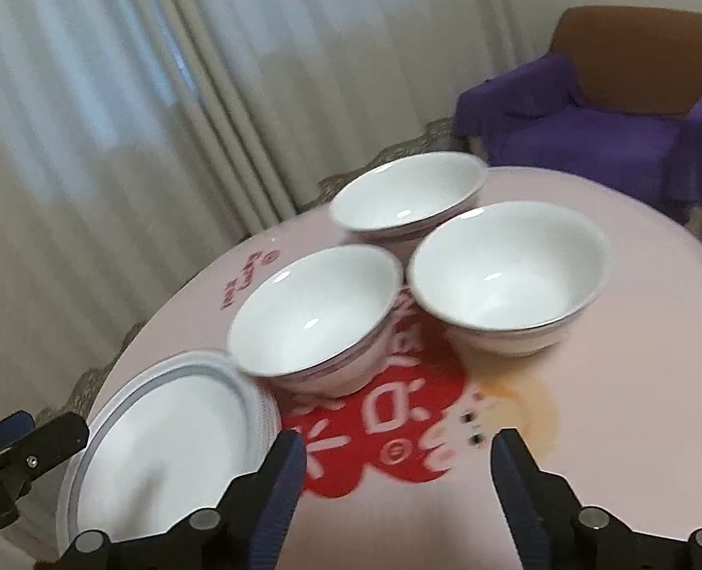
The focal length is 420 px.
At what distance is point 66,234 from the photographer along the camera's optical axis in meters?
0.777

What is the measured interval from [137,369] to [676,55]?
1.477m

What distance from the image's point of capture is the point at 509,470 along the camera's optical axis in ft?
0.292

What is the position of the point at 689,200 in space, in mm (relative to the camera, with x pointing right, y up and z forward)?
(735, 216, 677)

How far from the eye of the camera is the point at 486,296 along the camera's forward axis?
214 mm

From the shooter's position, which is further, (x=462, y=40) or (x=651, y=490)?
(x=462, y=40)

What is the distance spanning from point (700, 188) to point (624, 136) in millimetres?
326

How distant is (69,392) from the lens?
851 millimetres

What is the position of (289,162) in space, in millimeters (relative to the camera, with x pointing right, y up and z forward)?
(-159, 309, 1006)

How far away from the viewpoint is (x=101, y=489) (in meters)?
0.235

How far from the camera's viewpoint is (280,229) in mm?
453

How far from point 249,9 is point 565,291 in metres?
1.019

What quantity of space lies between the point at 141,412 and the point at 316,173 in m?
0.917

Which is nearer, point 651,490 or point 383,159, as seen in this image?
point 651,490

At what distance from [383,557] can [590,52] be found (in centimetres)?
150.9

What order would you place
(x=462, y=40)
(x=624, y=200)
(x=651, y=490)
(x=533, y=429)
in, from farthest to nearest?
(x=462, y=40) → (x=624, y=200) → (x=533, y=429) → (x=651, y=490)

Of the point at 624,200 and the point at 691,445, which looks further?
the point at 624,200

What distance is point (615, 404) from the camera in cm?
16.4

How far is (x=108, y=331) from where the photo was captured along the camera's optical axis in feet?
2.913

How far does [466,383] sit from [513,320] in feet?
0.138

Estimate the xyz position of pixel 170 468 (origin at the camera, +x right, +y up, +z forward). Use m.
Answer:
(-0.120, -0.114, 0.231)

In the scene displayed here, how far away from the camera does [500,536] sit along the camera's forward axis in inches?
5.60

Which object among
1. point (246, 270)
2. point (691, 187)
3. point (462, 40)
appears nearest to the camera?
point (246, 270)
